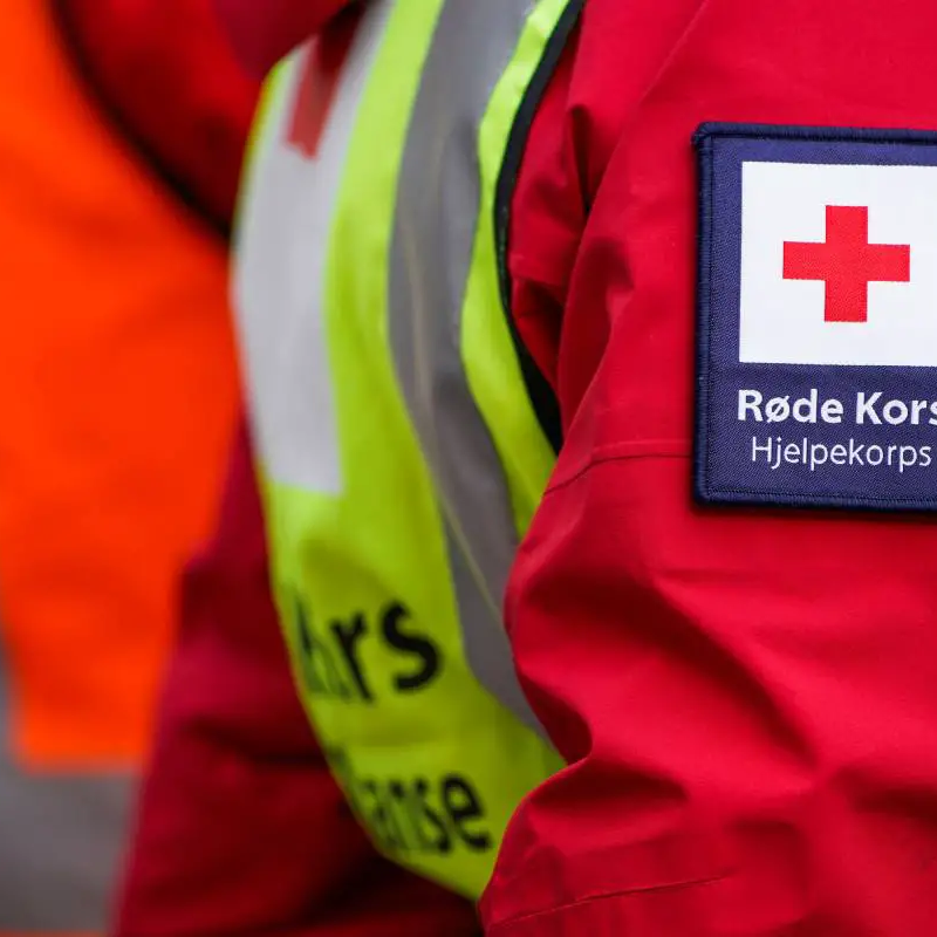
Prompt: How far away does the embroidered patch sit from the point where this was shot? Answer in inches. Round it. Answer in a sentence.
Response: It's 30 inches away.

